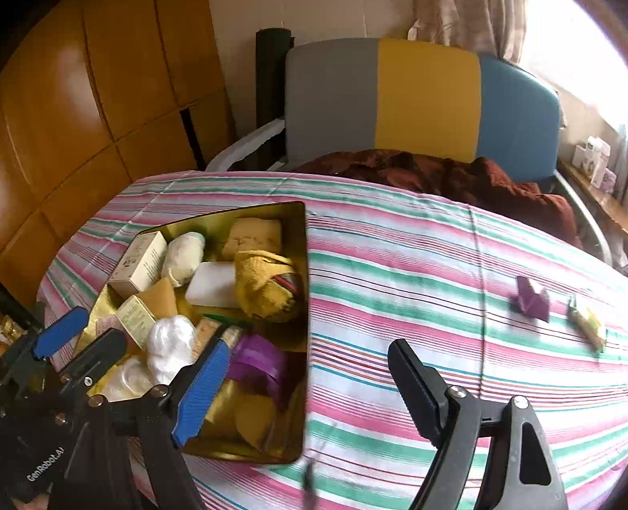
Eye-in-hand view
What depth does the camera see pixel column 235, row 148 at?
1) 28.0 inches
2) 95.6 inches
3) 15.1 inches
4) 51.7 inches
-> 1
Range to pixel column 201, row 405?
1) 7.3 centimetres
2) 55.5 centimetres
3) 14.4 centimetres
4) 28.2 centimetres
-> 1
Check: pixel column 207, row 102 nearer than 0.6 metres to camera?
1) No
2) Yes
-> 1
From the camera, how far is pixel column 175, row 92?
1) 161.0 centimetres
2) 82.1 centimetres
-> 2
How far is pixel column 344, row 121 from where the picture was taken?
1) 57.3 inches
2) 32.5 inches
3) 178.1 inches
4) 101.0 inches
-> 2
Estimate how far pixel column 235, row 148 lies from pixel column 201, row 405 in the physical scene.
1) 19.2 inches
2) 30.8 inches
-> 2
